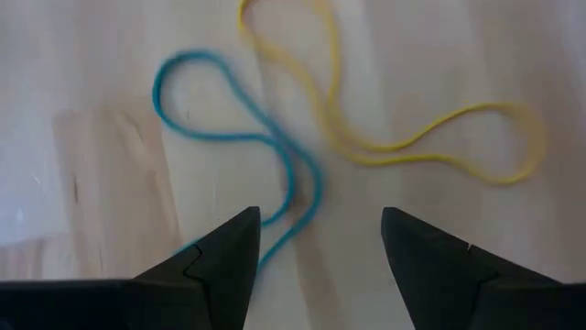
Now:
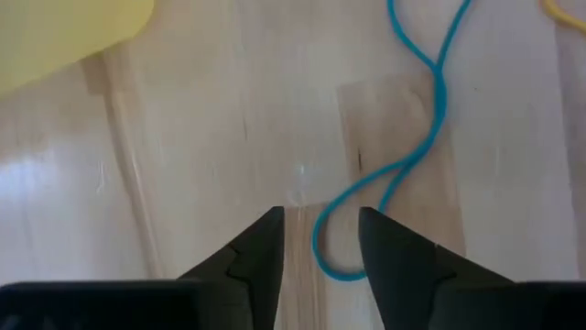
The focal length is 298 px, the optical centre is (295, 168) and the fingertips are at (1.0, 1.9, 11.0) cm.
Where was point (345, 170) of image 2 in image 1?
[61, 205]
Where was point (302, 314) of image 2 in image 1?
out of view
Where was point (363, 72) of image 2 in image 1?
[80, 101]
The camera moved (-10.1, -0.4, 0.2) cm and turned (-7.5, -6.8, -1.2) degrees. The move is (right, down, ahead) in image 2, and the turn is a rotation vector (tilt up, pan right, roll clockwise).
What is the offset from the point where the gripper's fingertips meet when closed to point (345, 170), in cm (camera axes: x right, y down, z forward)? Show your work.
Match in image 1: (61, 205)
Lens distortion: small
Without the rotation = (61, 205) rotated by (7.5, 6.8, 1.2) degrees = (114, 160)
Disparity in x = 114 - 345 = -231 px
Pixels from centre = 114 - 295 = -181 px
Depth = (focal length * move right - pixels from centre * move ahead) / disparity = (298 * (-10.1) - (-181) * 0.2) / (-231) = (-3009.8 - (-36.2)) / (-231) = -2973.6 / (-231) = 12.9 cm
Right of the camera = (x - centre x) * depth / focal length = (345 - 295) * 12.9 / 298 = 2.2 cm
Down from the camera = (y - centre y) * depth / focal length = (170 - 168) * 12.9 / 298 = 0.1 cm
Offset = (right, down, depth) - fingertips = (2.2, 0.1, 12.9) - (1.0, 1.9, 11.0) = (1.2, -1.8, 1.9) cm
Is that point where the fingertips would close? no
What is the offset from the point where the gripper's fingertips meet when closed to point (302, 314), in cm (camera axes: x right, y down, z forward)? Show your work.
Match in image 1: out of view, so can't triangulate
Estimated depth ~ 13.5 cm
Right of the camera = (x - centre x) * depth / focal length = (302 - 295) * 13.5 / 298 = 0.3 cm
Down from the camera = (y - centre y) * depth / focal length = (314 - 168) * 13.5 / 298 = 6.6 cm
Offset = (right, down, depth) - fingertips = (0.3, 6.6, 13.5) - (1.0, 1.9, 11.0) = (-0.7, 4.7, 2.5) cm
Is that point where the fingertips would close? no
